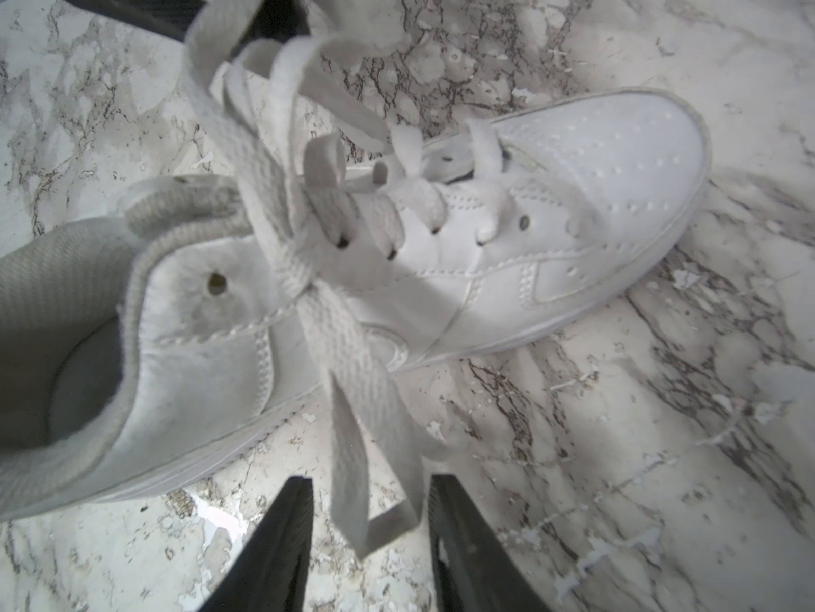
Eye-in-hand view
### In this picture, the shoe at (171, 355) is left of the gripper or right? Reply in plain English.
To bring the tool in line with the shoe at (171, 355), nudge it left.

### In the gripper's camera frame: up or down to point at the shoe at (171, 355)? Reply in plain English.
For the jaws to point directly at the shoe at (171, 355), the camera frame direction is up.

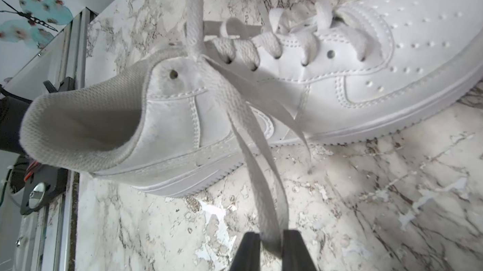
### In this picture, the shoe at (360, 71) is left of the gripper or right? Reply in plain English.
To bring the tool in line with the shoe at (360, 71), nudge it right.

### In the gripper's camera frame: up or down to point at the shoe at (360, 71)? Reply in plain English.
For the jaws to point directly at the shoe at (360, 71), the camera frame direction is up.

